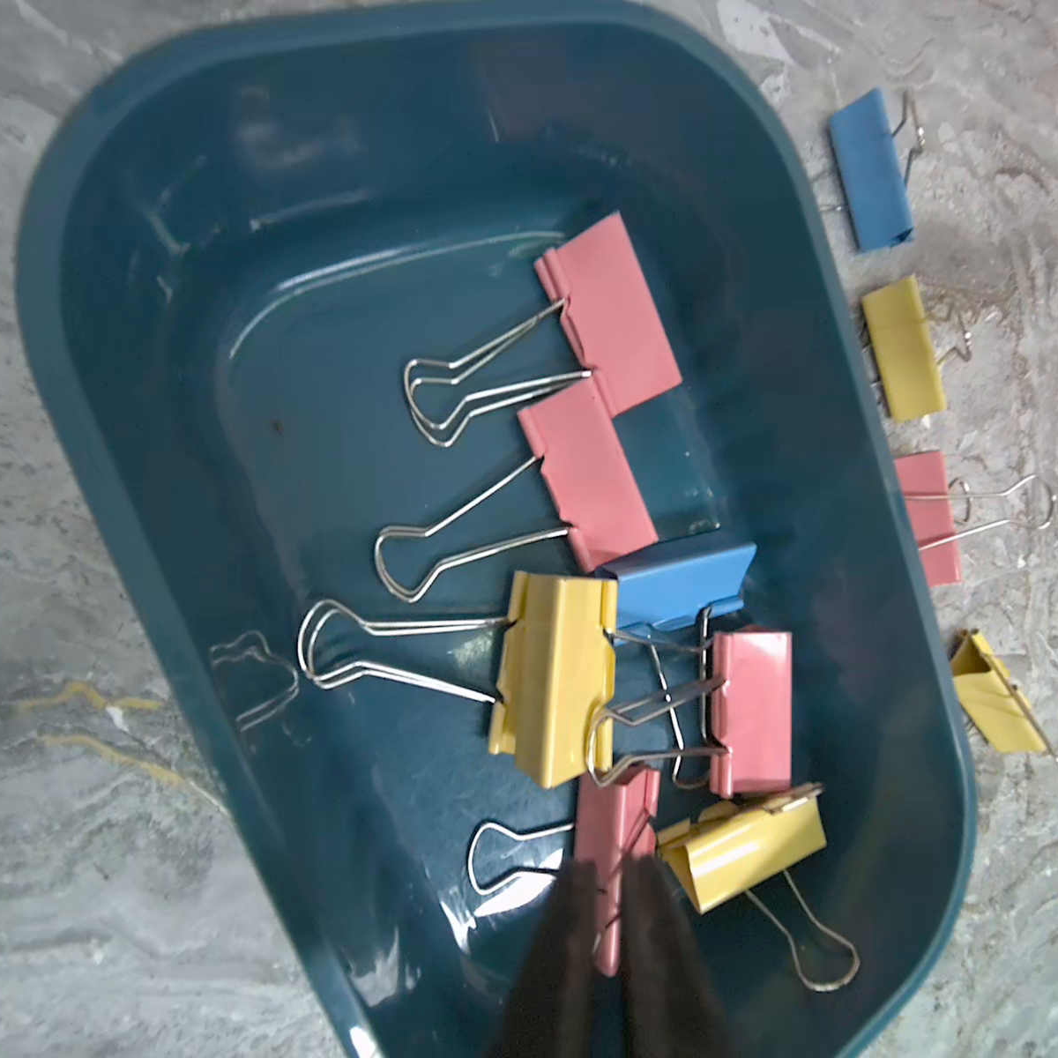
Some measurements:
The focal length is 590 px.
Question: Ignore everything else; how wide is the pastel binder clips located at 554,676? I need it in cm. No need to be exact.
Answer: 3 centimetres

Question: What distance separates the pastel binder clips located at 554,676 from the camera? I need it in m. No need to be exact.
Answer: 0.15 metres

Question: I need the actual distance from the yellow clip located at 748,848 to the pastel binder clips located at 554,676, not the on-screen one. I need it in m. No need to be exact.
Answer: 0.09 metres

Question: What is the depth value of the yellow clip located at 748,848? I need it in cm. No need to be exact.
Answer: 19 centimetres

